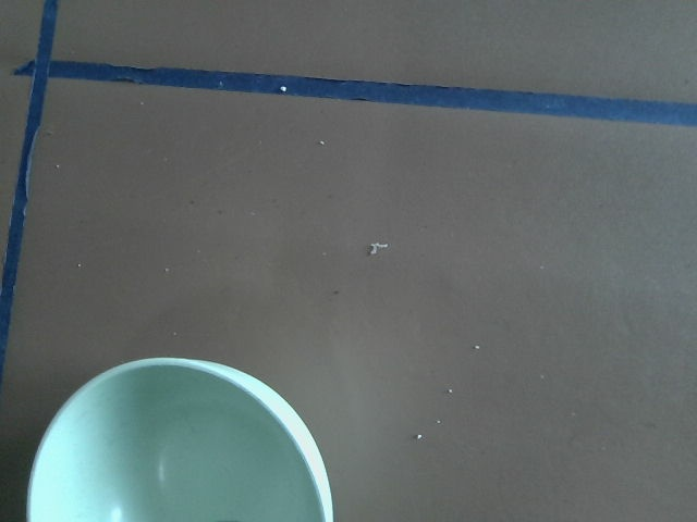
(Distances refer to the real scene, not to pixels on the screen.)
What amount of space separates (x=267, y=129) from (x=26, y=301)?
171 mm

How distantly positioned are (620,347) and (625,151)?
8.9cm

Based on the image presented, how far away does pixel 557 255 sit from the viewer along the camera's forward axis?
23.3cm

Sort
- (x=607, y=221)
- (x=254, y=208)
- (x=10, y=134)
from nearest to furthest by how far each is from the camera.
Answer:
(x=607, y=221)
(x=254, y=208)
(x=10, y=134)

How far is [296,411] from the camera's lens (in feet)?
0.839

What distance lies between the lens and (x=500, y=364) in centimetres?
23.7

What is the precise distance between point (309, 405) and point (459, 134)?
153 mm

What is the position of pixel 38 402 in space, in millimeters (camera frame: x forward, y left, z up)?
(285, 177, -82)

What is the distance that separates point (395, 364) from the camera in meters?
0.246

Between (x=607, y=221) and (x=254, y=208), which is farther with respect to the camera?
(x=254, y=208)

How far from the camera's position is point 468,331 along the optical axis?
0.240 meters

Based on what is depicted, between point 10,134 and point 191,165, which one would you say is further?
point 10,134

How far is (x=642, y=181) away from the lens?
22.6 centimetres

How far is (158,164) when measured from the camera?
0.273 metres

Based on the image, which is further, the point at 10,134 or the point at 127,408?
the point at 10,134

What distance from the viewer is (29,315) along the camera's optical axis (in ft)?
0.942

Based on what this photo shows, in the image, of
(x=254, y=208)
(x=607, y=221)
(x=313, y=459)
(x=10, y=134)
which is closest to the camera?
(x=313, y=459)

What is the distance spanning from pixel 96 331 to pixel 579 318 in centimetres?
25.1

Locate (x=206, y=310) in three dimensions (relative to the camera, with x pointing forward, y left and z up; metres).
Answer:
(0.266, 0.076, -0.027)

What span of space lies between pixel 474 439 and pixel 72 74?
292 millimetres

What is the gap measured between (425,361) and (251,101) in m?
0.160

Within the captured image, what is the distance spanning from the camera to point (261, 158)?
262mm

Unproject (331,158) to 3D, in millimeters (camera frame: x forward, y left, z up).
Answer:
(254, 9, 51)
